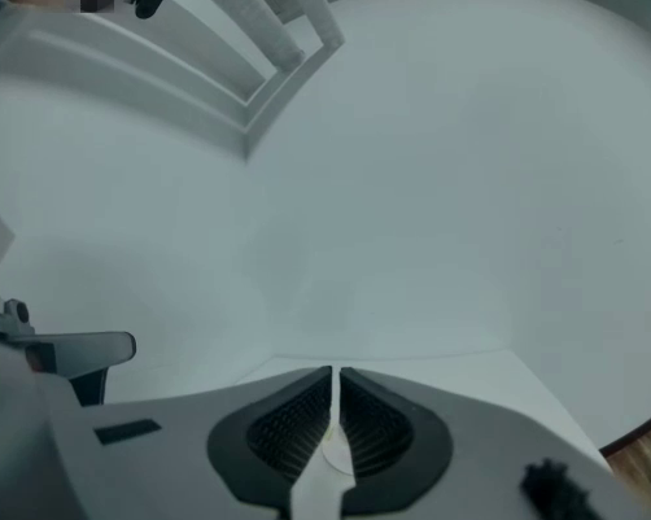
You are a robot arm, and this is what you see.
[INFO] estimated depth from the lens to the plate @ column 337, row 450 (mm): 236
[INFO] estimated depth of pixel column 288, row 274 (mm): 669
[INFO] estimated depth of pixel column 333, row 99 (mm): 603
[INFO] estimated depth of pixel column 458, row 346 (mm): 443
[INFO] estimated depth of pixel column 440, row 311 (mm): 469
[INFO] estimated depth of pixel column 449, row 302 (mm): 459
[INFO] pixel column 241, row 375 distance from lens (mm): 568
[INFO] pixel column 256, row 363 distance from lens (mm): 641
